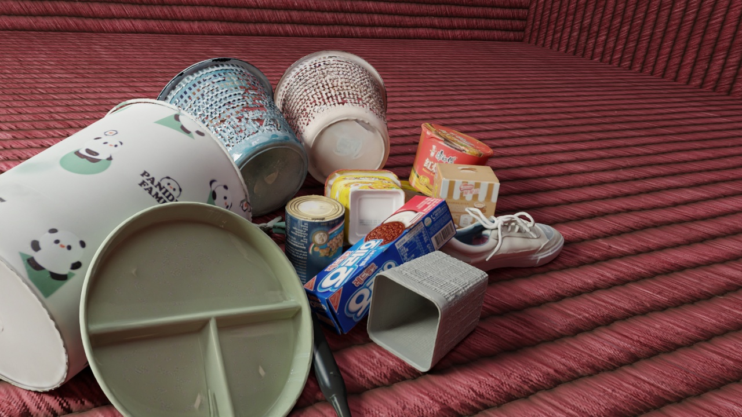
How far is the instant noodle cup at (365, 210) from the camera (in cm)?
75.1
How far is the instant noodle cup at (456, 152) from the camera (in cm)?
96.4
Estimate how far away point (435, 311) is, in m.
0.562
